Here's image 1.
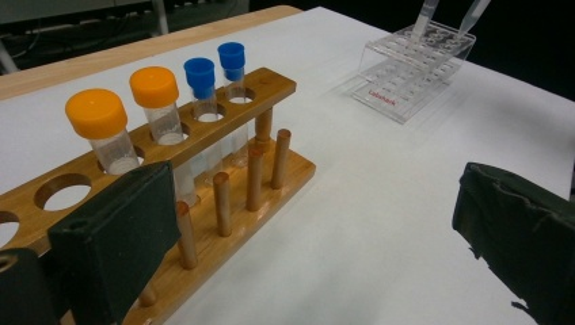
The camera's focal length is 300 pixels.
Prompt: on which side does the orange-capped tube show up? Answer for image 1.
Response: left

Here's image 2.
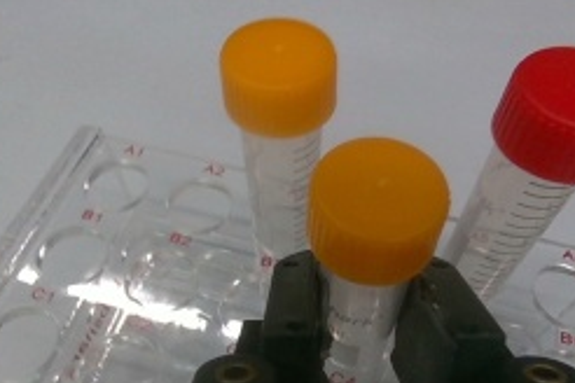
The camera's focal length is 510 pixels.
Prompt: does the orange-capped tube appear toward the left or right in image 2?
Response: right

